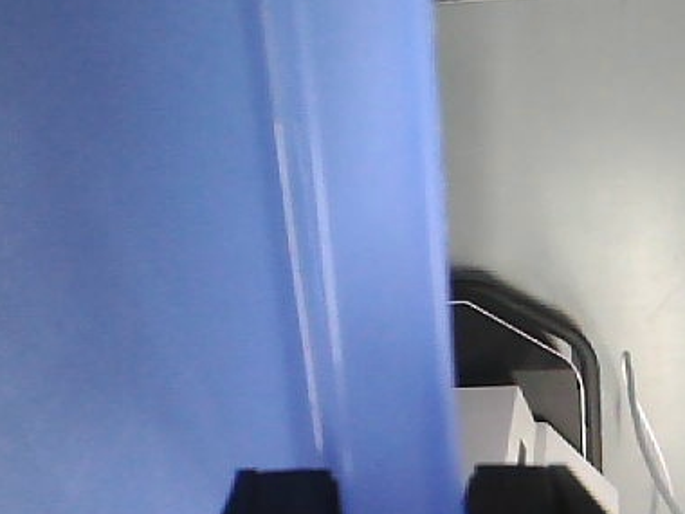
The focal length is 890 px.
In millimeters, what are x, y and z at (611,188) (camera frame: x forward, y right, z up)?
(943, 288, 74)

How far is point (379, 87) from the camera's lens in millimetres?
107

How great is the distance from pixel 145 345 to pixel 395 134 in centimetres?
8.8

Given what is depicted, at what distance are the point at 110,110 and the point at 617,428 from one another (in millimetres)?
1034

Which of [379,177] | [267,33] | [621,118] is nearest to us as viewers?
[379,177]

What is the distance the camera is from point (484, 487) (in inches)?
4.18

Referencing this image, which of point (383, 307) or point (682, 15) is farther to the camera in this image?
point (682, 15)

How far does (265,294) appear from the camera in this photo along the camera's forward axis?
0.174 metres

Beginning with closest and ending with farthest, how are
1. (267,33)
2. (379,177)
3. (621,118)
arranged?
(379,177) < (267,33) < (621,118)

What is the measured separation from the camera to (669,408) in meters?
0.978

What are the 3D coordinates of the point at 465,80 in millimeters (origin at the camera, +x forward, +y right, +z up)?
(1062, 147, 210)

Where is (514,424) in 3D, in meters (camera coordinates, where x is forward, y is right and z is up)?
(1.083, 0.212, -0.207)

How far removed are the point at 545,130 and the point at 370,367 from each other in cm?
88.4

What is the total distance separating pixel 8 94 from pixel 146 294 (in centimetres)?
4.6

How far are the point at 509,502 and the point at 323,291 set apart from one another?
1.51 inches

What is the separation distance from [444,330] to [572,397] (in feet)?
3.676

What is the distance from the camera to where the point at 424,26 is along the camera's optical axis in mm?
105

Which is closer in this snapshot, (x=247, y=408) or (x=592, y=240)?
(x=247, y=408)

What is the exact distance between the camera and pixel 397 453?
10.8 centimetres

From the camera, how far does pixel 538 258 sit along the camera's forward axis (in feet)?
3.206

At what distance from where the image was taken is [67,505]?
0.610 ft

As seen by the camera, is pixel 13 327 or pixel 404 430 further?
pixel 13 327

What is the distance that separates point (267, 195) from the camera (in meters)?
0.170
